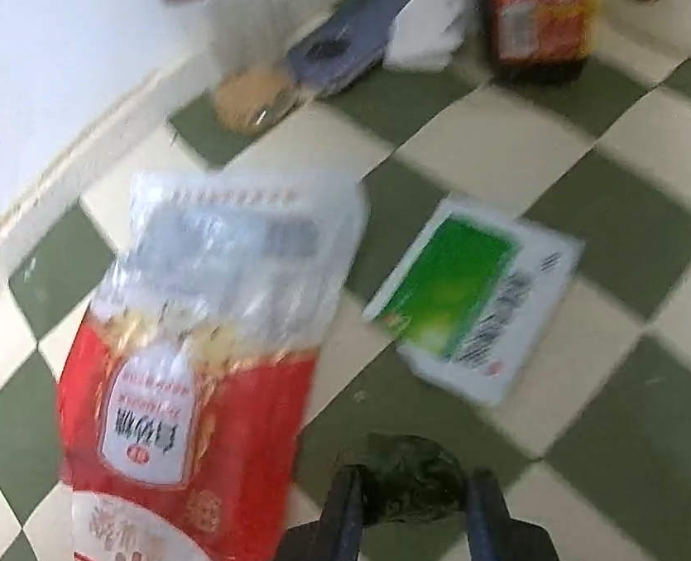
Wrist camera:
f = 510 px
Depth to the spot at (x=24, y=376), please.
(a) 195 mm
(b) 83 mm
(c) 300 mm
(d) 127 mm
(c)
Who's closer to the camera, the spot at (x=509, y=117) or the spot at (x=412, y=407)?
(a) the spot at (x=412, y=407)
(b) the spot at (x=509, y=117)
(a)
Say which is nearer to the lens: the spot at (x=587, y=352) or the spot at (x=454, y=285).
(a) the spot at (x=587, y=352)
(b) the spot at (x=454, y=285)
(a)
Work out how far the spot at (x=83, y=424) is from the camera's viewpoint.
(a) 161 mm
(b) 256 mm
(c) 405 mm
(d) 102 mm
(b)
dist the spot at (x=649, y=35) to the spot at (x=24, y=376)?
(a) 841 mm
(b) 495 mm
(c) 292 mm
(b)
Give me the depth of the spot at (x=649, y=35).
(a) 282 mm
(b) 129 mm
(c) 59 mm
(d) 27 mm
(a)
